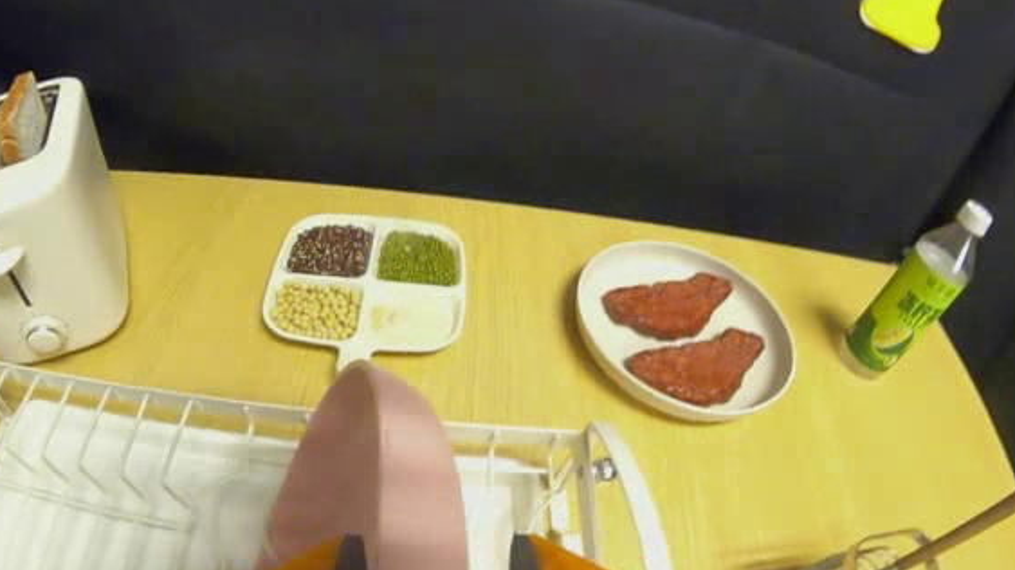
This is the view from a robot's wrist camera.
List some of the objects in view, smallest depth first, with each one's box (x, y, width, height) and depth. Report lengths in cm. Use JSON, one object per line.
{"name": "green bottle", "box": [840, 200, 152, 175], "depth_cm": 37.2}
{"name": "white divided plate", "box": [261, 215, 206, 153], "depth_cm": 45.4}
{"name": "white divided plate", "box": [575, 242, 220, 180], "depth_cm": 46.5}

